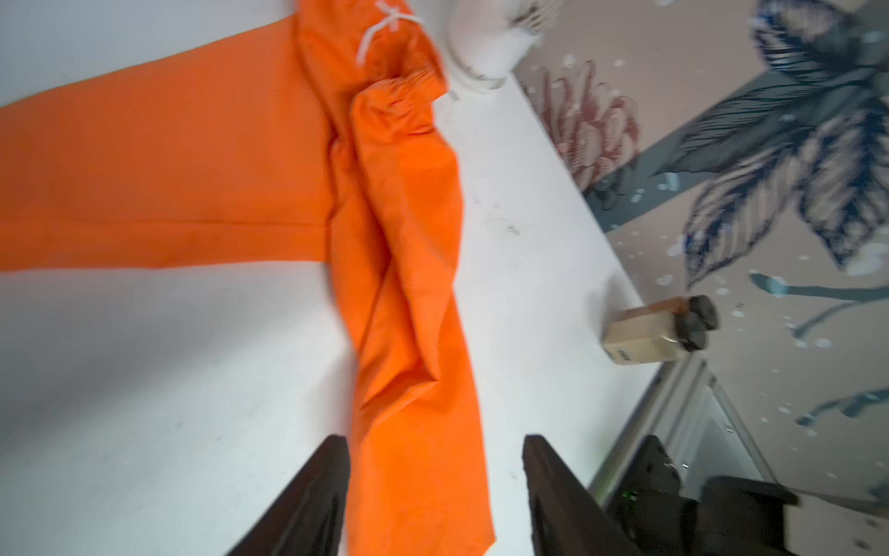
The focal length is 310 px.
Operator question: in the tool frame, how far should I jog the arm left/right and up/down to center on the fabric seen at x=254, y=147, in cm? Move 16.5cm left and 5.6cm up.
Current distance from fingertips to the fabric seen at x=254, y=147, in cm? 29.0cm away.
